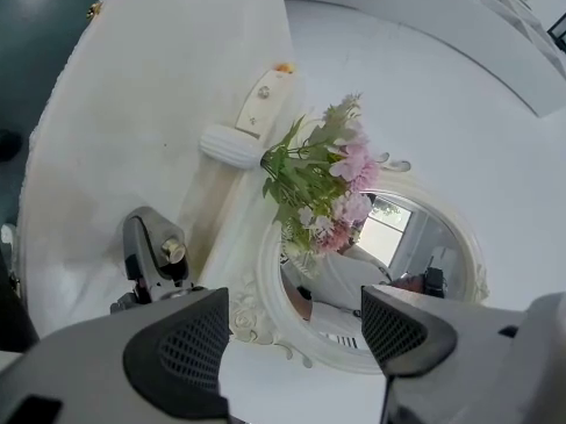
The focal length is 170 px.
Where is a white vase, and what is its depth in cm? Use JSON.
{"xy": [233, 146], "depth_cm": 27.3}
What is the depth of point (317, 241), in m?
0.242
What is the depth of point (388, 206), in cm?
42.5
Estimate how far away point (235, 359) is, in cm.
42.1
